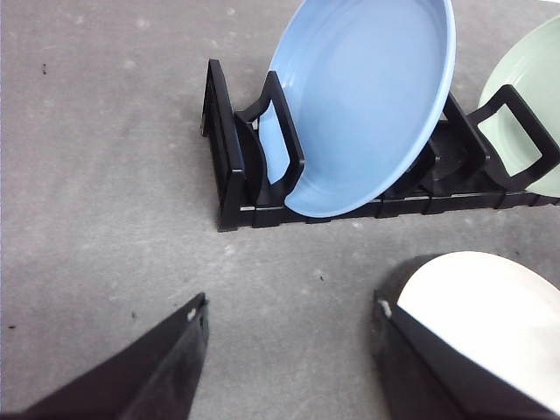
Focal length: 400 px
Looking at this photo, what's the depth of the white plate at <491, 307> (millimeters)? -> I'd say 358 millimeters.
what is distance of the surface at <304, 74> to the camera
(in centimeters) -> Roughly 37.4 centimeters.
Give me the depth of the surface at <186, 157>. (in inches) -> About 14.5 inches.
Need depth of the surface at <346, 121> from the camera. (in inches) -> The surface at <346, 121> sits about 12.9 inches away.
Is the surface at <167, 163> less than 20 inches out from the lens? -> Yes.
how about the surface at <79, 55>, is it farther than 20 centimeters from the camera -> Yes.
